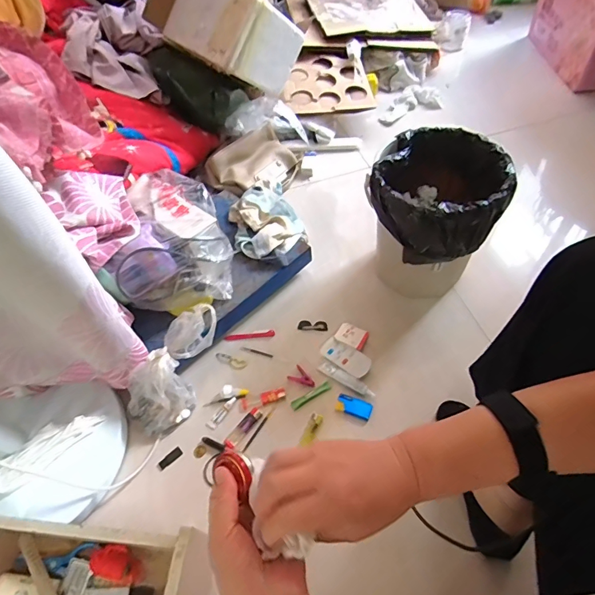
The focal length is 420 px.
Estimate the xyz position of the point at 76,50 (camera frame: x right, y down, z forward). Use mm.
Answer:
(-527, -589, 1003)

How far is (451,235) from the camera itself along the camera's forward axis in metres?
0.717

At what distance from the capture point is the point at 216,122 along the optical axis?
3.496 ft

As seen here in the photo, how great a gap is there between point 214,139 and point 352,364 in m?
0.754

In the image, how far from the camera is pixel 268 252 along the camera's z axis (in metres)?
0.893

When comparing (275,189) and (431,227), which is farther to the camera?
(275,189)

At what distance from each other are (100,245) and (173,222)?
0.440ft

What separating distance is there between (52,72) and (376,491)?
87.9cm

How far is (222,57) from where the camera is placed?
3.101 ft

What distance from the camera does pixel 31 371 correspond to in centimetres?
68.3

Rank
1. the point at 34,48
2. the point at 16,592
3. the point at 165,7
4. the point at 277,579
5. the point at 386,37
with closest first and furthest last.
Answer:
the point at 277,579 → the point at 16,592 → the point at 34,48 → the point at 165,7 → the point at 386,37

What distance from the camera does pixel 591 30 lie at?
1176mm

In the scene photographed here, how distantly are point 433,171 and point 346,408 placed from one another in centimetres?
51.1

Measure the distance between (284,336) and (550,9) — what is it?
1398 mm

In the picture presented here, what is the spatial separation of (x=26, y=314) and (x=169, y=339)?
0.231 metres

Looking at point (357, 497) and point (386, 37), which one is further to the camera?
point (386, 37)

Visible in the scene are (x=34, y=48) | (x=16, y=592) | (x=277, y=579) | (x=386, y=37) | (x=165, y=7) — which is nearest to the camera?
(x=277, y=579)

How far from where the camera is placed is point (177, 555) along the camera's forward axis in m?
0.523

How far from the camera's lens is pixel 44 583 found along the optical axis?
0.594m

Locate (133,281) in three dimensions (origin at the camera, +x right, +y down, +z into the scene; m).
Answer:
(-0.306, -0.029, 0.787)

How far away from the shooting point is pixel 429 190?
0.888 meters

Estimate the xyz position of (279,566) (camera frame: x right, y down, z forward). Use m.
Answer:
(-0.014, 0.202, 0.316)

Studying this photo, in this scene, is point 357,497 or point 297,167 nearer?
point 357,497
